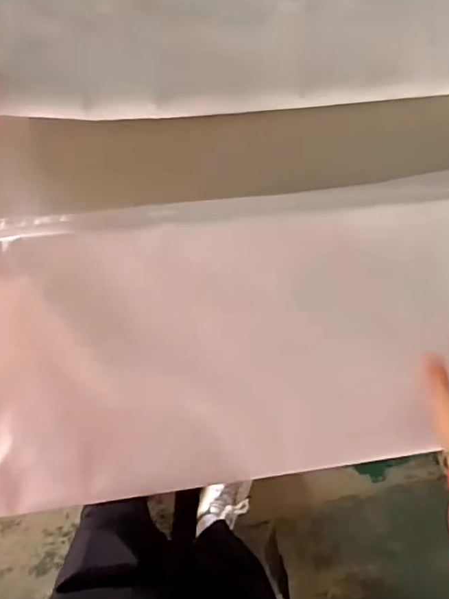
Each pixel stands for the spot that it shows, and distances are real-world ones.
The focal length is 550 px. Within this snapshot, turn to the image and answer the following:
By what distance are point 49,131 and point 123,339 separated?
9.67 inches

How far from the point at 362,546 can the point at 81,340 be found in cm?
98.1

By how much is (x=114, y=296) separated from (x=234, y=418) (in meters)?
0.174

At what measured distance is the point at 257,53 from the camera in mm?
579

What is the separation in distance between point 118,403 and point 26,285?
152 millimetres

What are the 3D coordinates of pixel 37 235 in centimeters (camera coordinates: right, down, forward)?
(-18.3, -6.3, 52.8)

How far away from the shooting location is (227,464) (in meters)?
0.581

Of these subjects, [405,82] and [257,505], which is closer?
[405,82]

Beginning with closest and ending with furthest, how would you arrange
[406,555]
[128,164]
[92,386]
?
[92,386] < [128,164] < [406,555]

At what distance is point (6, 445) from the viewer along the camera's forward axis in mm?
547

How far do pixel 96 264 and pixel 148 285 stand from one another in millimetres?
57

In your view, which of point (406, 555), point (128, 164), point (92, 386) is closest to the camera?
point (92, 386)

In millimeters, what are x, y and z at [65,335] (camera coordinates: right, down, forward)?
(-161, 35, 557)

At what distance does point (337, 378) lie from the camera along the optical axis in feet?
1.970

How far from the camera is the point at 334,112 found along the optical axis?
2.055ft

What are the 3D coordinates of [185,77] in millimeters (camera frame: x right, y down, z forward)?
(-41, -234, 558)

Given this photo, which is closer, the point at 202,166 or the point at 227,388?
the point at 227,388

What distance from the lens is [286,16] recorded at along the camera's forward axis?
58.2 centimetres

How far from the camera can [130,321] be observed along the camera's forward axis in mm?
567

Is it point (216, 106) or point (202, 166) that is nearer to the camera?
point (216, 106)

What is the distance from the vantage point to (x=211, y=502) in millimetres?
1178

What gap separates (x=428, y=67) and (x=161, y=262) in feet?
1.242

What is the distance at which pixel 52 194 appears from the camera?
62.4 cm
